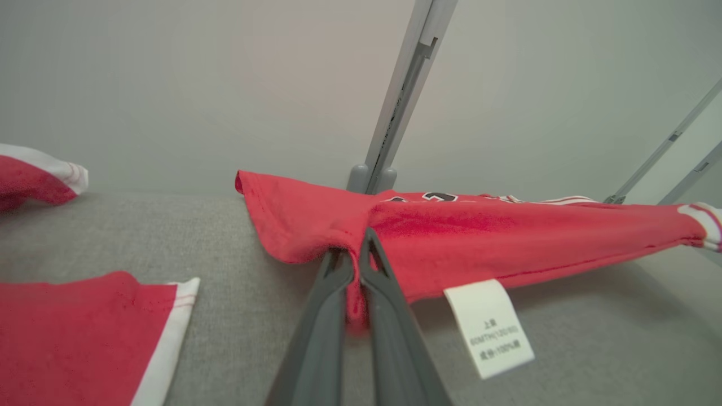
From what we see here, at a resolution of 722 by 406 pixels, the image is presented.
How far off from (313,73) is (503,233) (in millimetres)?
440

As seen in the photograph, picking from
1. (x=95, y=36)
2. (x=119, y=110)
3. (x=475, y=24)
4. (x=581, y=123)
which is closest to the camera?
(x=95, y=36)

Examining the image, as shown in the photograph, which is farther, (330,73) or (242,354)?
(330,73)

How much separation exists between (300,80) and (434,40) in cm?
26.0

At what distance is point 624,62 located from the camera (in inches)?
25.34

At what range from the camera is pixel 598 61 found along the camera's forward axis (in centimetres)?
62.4

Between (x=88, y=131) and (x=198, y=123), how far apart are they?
177 millimetres

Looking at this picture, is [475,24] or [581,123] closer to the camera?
[475,24]

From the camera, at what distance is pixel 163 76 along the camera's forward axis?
1.408 ft

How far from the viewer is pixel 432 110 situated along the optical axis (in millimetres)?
603

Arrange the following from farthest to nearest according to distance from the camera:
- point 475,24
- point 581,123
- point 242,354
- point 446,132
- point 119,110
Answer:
point 581,123 → point 446,132 → point 475,24 → point 119,110 → point 242,354

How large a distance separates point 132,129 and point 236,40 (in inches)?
9.50

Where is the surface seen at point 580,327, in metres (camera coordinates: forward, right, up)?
(0.211, 0.172, -0.087)

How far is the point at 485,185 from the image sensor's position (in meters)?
0.820

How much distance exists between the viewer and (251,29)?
1.382ft

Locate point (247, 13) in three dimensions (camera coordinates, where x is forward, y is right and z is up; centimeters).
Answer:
(40.6, -17.2, 30.8)

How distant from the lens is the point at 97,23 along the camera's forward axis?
0.361 metres

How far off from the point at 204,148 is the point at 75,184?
1.159 ft

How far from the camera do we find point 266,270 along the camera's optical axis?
0.570 ft

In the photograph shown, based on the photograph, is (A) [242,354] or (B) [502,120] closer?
(A) [242,354]

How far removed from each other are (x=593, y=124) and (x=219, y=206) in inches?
38.83

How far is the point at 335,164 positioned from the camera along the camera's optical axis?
632 millimetres

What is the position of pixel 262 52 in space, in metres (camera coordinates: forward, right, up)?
(0.446, -0.162, 0.271)
